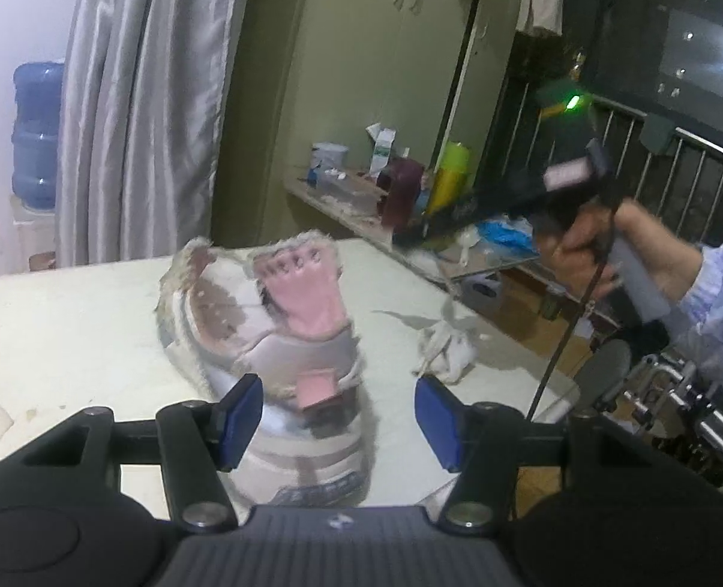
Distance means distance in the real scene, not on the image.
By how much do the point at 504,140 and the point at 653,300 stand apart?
2028 mm

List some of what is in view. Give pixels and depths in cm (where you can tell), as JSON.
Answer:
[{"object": "cream-white bench", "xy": [53, 325], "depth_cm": 32.7}, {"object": "white bunched lace", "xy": [446, 346]}, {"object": "grey-and-white fleece-trimmed shoe", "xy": [269, 343], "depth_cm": 21.3}]

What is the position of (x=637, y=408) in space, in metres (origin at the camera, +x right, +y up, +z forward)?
(0.629, -0.264, 0.851)

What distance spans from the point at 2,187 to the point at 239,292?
46.40 inches

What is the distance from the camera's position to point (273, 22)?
103.3 cm

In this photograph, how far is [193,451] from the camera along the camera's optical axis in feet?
0.259

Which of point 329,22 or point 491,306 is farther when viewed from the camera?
point 491,306

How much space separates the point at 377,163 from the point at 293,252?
109.6cm

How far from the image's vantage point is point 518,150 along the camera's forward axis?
204.6 cm

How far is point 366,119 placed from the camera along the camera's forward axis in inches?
51.02

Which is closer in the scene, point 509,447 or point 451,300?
point 509,447

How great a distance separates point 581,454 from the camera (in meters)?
0.074

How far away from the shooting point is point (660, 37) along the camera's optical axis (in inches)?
57.62

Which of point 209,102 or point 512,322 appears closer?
point 209,102

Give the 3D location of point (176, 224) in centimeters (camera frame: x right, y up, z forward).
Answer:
(-37.9, 14.0, 85.2)

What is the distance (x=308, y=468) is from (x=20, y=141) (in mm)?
1135

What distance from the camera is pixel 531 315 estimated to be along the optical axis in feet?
6.396

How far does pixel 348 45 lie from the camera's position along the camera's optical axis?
111.3 centimetres
